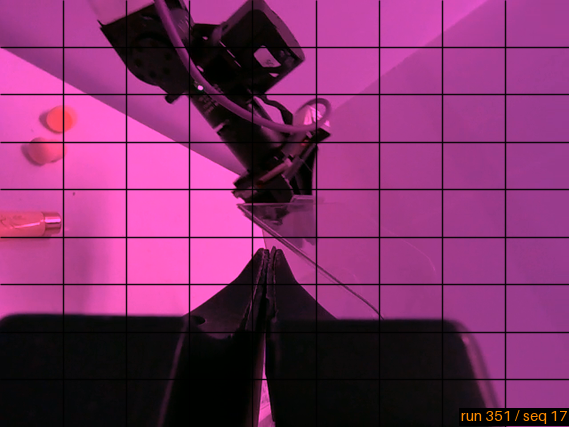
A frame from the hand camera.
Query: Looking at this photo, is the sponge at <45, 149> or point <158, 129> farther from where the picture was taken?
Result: Point <158, 129>.
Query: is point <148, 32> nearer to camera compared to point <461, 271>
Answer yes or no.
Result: Yes.
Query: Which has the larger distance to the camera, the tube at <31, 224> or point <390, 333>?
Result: The tube at <31, 224>.
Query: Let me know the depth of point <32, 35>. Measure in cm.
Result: 62.1 centimetres.
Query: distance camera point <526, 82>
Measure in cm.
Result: 66.1 centimetres.
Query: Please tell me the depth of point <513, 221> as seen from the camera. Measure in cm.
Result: 60.8 centimetres.
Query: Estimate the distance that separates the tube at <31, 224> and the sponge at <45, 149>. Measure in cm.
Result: 13.5 centimetres.
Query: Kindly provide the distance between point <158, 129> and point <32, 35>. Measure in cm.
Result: 29.8 centimetres.
